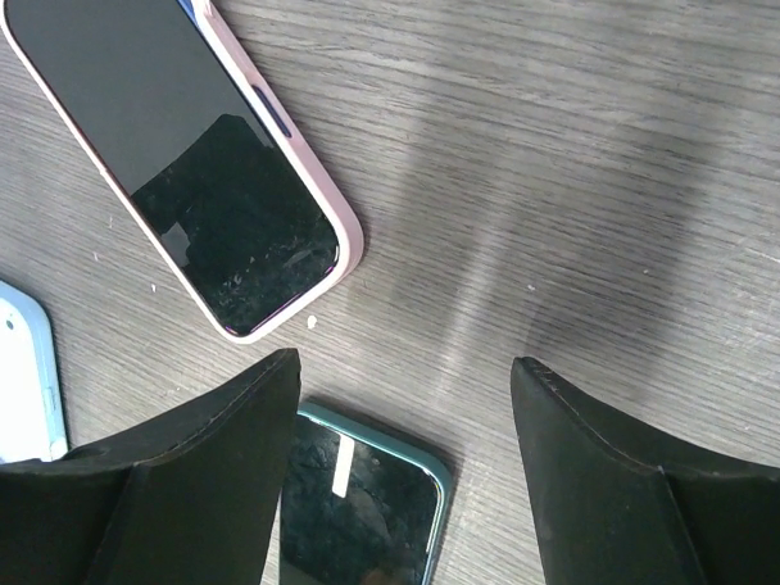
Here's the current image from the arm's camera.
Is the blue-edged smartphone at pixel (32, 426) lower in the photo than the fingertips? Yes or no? Yes
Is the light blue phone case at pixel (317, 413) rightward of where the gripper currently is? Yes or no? No
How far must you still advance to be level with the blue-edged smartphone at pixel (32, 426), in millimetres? Around 55 mm
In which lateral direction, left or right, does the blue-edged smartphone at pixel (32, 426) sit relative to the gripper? Left
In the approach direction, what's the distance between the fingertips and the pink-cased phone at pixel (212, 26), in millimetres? Around 76 mm
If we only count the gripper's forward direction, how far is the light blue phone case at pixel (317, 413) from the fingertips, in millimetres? Around 9 mm
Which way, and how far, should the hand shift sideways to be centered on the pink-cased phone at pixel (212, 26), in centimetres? Left by 5.7 cm
